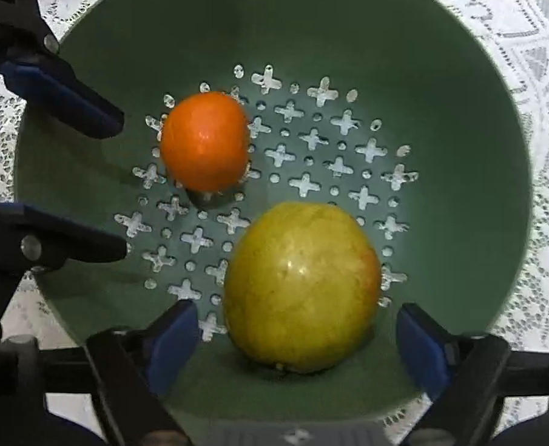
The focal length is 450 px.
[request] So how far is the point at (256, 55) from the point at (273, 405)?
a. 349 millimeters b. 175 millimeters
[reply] b
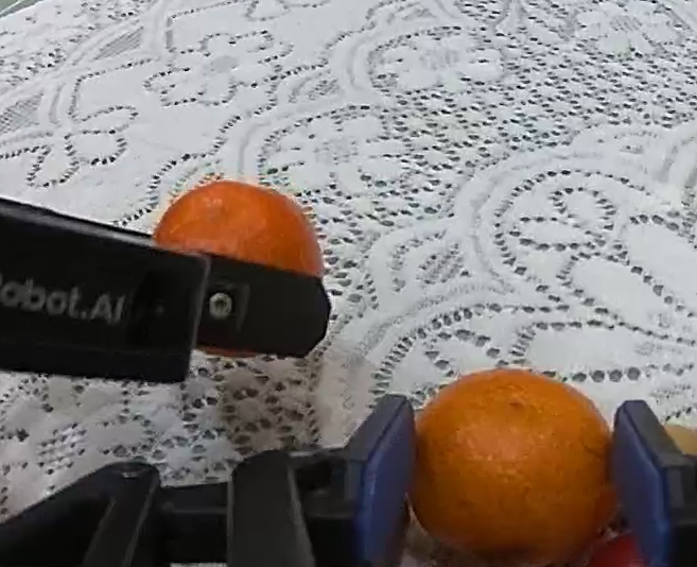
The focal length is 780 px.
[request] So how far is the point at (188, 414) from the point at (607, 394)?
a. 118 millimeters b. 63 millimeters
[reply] a
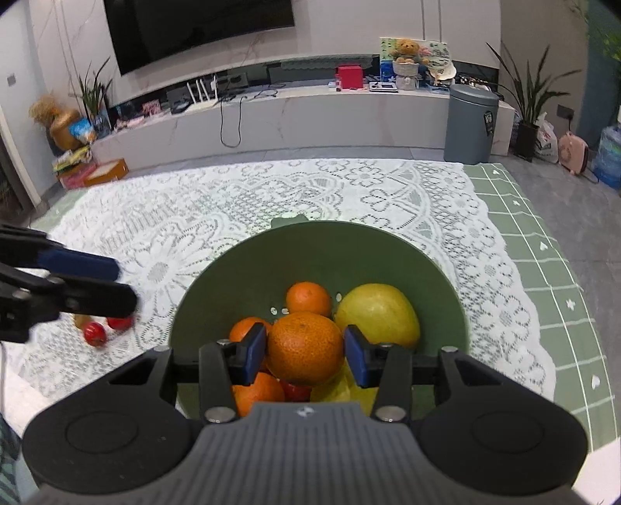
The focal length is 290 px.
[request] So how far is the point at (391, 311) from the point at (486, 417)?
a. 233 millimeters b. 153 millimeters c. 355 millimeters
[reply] b
